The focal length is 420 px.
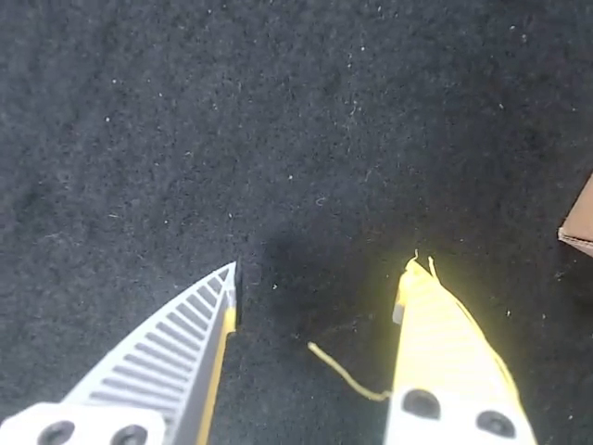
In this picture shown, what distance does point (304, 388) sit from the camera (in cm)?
15.2

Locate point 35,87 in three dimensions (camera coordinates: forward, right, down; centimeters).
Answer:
(13.5, -8.0, -4.1)

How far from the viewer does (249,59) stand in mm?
138

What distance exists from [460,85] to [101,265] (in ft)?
0.446

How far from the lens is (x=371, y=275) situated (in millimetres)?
149

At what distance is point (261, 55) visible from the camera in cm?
13.8

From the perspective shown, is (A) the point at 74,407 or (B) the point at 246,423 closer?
(A) the point at 74,407

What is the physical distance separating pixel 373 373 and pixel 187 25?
0.444 feet

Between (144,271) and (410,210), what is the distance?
0.308 ft

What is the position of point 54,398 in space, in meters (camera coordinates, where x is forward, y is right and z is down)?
(0.147, -0.081, 0.063)

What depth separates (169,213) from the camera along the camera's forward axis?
0.466 ft

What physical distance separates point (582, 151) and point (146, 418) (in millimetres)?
160

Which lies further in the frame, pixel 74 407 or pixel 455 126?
pixel 455 126

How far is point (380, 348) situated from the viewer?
15.2 cm

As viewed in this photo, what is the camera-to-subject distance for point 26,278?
0.142 metres

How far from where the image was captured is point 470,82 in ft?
0.471

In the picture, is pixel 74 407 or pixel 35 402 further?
pixel 35 402

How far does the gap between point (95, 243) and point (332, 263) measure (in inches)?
3.17

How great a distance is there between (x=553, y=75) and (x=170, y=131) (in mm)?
132

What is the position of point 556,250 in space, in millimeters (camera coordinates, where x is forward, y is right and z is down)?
(152, 97, 12)

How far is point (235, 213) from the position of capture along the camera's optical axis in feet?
0.470
